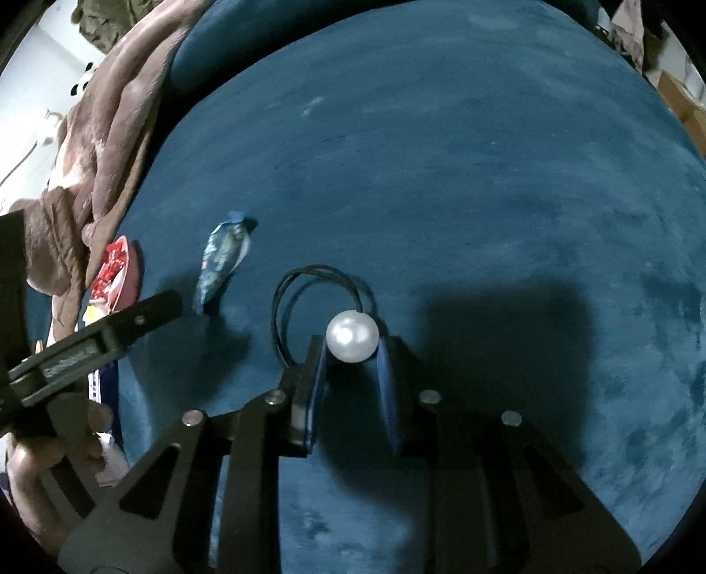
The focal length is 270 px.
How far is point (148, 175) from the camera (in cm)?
35.9
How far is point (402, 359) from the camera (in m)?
0.094
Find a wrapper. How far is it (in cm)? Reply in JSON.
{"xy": [221, 261], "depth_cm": 18.0}
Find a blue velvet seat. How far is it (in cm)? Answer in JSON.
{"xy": [463, 199], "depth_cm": 13.5}
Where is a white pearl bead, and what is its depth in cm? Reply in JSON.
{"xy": [352, 337], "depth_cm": 12.2}
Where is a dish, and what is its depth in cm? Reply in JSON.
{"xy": [133, 270], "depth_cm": 24.1}
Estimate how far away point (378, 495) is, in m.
0.102
